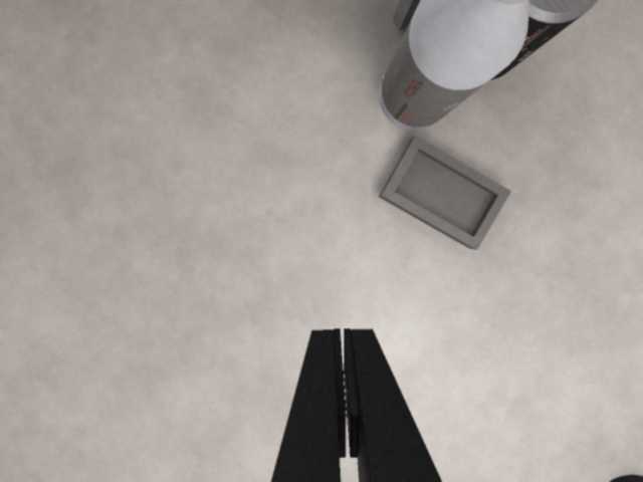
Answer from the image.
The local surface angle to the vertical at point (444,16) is 30 deg.
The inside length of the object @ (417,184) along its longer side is 8.7 cm.
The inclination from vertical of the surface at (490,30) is 30 deg.
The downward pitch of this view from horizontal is 87 deg.
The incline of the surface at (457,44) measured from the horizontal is 60 deg.
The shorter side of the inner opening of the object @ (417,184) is 4.6 cm.
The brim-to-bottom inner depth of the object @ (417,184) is 1.0 cm.
